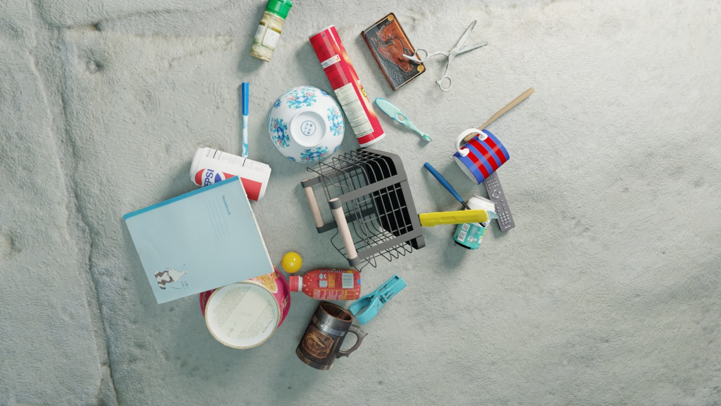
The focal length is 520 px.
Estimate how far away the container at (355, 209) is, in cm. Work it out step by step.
Edges: (337, 155), (375, 266)
Physical size ≈ 20.3 cm
Apparent size = √((375 - 337)² + (266 - 155)²) = 117 px
Distance from the camera = focal length · physical size / apparent size = 520 · 20.3 / 117 = 90.2 cm
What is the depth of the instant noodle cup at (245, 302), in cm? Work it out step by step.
Edges: (206, 326), (290, 297)
Physical size ≈ 17.0 cm
Apparent size = √((290 - 206)² + (326 - 297)²) = 89 px
Distance from the camera = focal length · physical size / apparent size = 520 · 17.0 / 89 = 99.3 cm
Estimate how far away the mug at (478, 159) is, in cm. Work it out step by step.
Edges: (460, 133), (493, 172)
Physical size ≈ 9.6 cm
Apparent size = √((493 - 460)² + (172 - 133)²) = 51 px
Distance from the camera = focal length · physical size / apparent size = 520 · 9.6 / 51 = 97.9 cm
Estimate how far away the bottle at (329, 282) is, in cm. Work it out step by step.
Edges: (289, 284), (360, 284)
Physical size ≈ 13.9 cm
Apparent size = 360 - 289 = 71 px
Distance from the camera = focal length · physical size / apparent size = 520 · 13.9 / 71 = 101.8 cm
